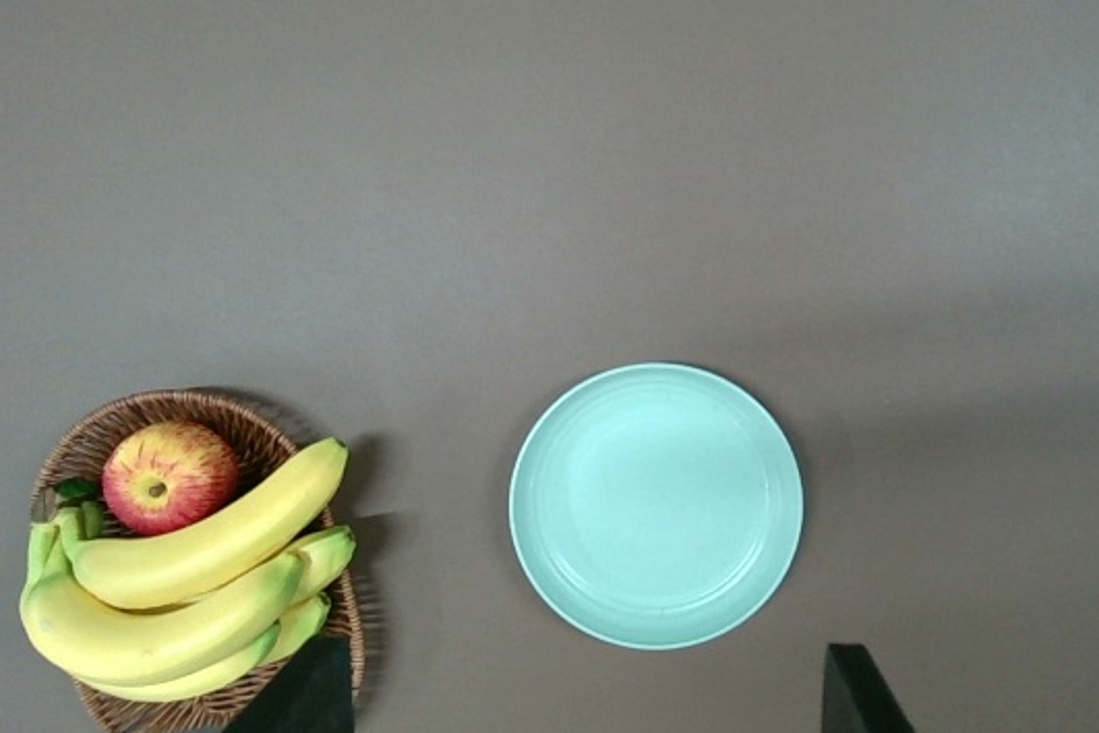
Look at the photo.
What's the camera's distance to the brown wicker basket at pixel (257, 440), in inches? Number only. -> 21.0
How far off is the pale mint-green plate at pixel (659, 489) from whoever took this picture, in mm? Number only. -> 562
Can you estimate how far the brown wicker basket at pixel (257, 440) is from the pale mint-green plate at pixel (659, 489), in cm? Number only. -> 27.3
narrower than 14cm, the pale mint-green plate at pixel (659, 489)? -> no
